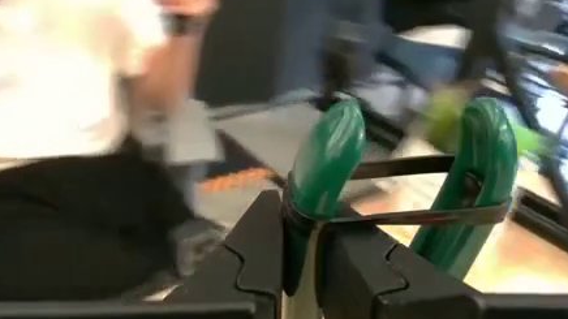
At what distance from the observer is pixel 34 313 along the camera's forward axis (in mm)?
34

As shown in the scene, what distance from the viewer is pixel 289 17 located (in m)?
2.295

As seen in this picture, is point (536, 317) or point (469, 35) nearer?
point (536, 317)

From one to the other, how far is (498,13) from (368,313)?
0.601 metres

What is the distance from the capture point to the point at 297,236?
90 mm

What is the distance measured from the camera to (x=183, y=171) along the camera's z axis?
76.1 centimetres

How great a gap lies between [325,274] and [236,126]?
247.3 centimetres

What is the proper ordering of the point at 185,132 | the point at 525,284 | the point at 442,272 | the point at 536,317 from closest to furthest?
the point at 536,317, the point at 442,272, the point at 525,284, the point at 185,132

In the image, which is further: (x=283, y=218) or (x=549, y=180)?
(x=549, y=180)

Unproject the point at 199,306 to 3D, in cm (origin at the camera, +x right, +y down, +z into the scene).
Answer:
(-0.7, 1.2, 3.5)

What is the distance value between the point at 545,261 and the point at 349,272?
1.975 ft

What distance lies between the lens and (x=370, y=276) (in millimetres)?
65

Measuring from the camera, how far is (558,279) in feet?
1.766

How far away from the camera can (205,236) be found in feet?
1.476

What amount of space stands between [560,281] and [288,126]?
2162 mm

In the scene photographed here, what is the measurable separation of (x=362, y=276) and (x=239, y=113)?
2.490 m

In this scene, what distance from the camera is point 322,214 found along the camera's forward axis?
8.8 cm

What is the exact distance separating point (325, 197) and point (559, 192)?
58.7cm

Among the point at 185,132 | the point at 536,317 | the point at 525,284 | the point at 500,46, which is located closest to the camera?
the point at 536,317

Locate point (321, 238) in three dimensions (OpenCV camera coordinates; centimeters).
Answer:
(0.7, 1.6, 8.6)

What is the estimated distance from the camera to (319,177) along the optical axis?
0.087 m

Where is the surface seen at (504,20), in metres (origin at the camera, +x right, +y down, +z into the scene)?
(0.290, -0.184, 0.559)

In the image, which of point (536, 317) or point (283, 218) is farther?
point (283, 218)
